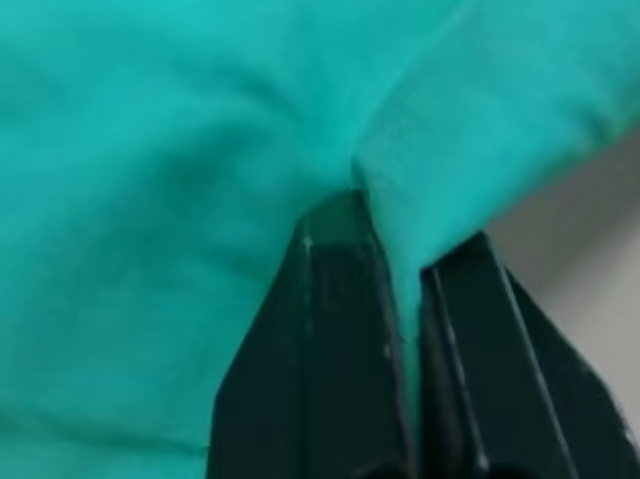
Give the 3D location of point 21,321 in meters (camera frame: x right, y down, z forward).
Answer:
(-0.033, 0.009, 0.089)

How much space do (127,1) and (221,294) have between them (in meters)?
0.037

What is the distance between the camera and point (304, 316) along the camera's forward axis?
2.73 inches

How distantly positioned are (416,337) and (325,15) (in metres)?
0.043

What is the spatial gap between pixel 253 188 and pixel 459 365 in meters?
0.035

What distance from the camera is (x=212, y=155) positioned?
90 mm

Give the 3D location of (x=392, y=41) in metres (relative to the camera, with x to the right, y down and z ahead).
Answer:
(0.008, -0.023, 0.094)

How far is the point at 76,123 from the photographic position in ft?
0.299

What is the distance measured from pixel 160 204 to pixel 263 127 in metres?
0.015

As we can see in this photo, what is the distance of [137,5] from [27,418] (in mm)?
50

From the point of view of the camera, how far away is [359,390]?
0.064 meters

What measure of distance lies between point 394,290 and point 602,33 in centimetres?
3.4

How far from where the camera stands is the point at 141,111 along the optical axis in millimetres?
91

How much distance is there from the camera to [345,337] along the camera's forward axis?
0.067 metres

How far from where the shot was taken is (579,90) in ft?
0.261

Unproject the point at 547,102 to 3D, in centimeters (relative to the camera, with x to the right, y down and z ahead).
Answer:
(2.2, -1.3, 7.9)

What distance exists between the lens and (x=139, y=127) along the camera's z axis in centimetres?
9.0

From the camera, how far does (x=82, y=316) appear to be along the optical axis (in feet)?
0.297
